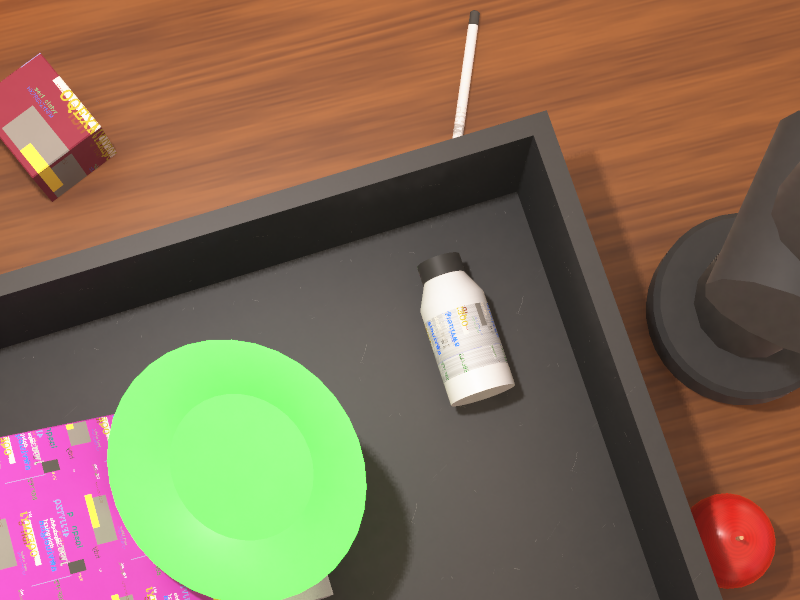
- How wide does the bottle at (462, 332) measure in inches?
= 1.7
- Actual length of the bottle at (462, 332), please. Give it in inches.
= 3.9
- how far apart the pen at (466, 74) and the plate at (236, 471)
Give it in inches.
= 13.2
